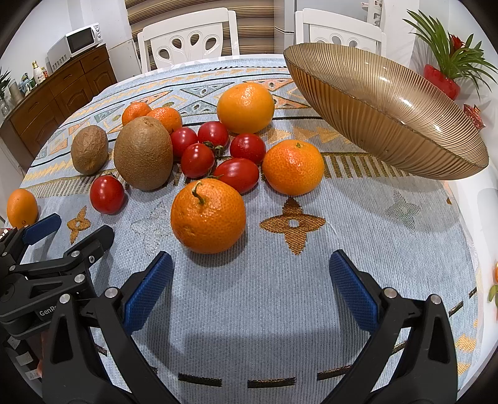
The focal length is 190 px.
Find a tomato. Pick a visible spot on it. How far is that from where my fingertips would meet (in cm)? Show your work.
Where the fingertips would meet: pixel (250, 252), depth ≈ 12.9 cm
Tomato: pixel (239, 173), depth ≈ 12.8 cm
Forward = object depth - fingertip depth = 12.8 - 12.9 = -0.1 cm
Right of the fingertips ≈ -0.7 cm
Down from the fingertips ≈ -5.4 cm
Straight-line distance = √(forward² + right² + down²) = √((-0.1)² + (-0.7)² + (-5.4)²) = 5.4 cm
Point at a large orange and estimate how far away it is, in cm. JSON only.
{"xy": [246, 107], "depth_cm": 15.4}
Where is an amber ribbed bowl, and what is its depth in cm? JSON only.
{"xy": [384, 107], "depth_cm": 21.6}
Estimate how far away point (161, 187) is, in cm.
15.3
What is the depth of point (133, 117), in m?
0.183
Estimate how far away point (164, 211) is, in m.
0.140
